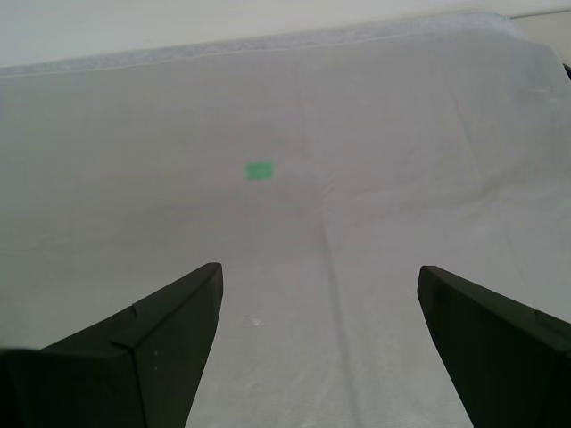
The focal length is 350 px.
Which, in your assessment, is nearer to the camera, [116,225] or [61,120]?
[116,225]

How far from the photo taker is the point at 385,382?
10.97 inches

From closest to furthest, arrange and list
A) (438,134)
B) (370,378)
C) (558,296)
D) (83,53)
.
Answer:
(370,378) → (558,296) → (438,134) → (83,53)

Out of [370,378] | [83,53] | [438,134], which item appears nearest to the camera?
[370,378]

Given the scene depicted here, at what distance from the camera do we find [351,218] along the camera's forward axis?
1.086ft

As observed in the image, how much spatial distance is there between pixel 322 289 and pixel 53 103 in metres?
0.366

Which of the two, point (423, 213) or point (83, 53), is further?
point (83, 53)

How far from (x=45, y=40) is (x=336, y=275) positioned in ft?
1.360

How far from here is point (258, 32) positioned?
16.57 inches

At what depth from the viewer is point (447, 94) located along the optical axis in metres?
0.389

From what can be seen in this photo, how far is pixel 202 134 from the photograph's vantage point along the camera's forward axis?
368 mm

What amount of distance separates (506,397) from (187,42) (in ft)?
1.513

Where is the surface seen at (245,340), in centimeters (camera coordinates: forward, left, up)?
(28.9, 4.0, -10.5)

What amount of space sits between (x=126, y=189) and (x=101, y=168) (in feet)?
0.129

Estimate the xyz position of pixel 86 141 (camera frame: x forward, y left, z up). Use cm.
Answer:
(36.5, 22.2, 8.1)

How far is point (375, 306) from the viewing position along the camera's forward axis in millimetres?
301

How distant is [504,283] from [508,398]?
28.1cm

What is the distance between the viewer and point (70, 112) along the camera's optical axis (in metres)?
0.380

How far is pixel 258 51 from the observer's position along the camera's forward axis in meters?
0.417

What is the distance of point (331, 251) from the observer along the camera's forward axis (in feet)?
1.046

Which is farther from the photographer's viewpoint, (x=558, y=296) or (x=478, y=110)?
(x=478, y=110)

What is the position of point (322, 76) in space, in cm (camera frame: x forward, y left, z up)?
(40.0, -3.4, 16.4)

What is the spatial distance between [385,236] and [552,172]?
192mm
